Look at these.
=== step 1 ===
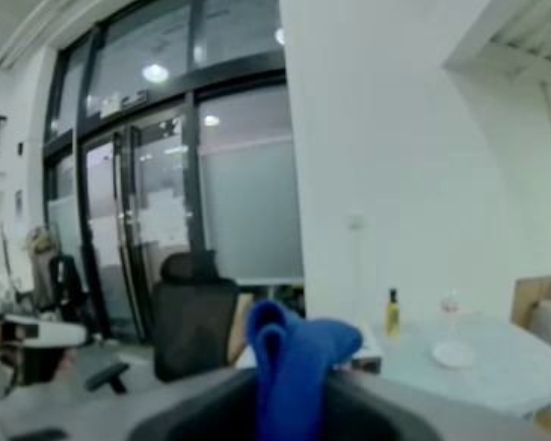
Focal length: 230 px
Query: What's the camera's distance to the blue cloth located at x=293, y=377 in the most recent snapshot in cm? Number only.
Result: 8
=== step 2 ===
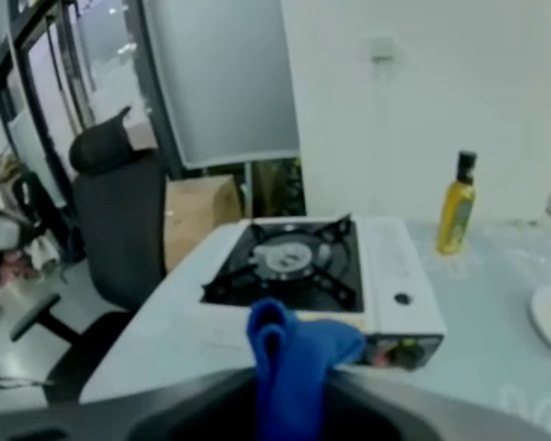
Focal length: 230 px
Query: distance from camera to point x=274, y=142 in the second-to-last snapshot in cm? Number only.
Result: 195
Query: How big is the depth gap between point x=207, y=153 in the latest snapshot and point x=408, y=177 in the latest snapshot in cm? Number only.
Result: 60
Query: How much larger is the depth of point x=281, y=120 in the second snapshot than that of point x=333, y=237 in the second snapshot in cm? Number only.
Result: 97
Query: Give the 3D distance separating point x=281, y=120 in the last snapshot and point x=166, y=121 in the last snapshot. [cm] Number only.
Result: 79
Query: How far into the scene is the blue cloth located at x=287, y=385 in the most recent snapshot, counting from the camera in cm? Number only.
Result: 8
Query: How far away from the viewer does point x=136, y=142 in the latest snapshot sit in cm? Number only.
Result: 162
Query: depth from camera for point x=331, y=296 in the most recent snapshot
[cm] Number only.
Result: 25
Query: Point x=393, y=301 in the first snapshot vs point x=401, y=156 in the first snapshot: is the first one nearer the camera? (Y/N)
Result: Y.
